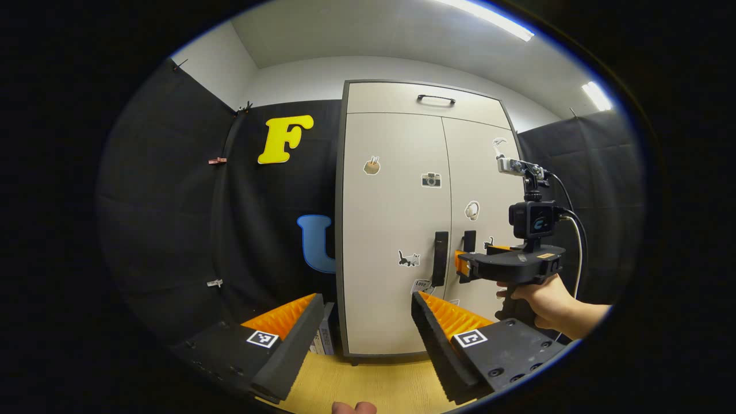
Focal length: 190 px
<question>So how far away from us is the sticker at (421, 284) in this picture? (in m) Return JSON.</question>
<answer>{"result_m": 0.41}</answer>
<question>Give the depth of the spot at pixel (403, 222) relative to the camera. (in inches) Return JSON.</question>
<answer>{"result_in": 16}</answer>
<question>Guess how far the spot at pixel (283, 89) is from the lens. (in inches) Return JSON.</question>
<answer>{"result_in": 33}</answer>
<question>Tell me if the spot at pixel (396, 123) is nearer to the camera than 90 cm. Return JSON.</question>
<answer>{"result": true}</answer>
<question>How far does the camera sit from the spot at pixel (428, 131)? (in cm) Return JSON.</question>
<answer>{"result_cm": 42}</answer>
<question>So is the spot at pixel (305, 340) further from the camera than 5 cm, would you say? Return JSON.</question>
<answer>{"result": true}</answer>
